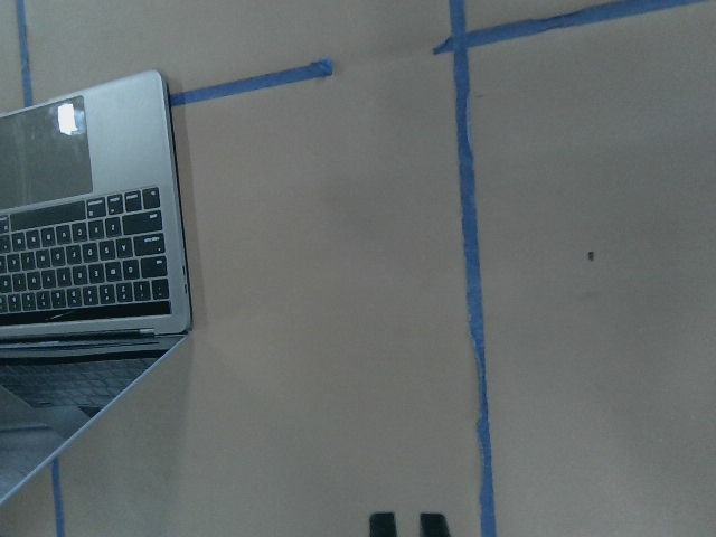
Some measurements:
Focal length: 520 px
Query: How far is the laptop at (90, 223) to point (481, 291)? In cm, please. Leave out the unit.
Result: 33.4
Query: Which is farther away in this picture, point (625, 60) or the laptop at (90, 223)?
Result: laptop at (90, 223)
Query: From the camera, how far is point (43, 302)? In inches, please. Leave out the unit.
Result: 18.4
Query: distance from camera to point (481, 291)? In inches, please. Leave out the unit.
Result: 13.4
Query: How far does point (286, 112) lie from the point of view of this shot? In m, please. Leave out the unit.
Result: 0.386
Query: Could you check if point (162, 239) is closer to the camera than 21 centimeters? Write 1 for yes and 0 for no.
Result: 0
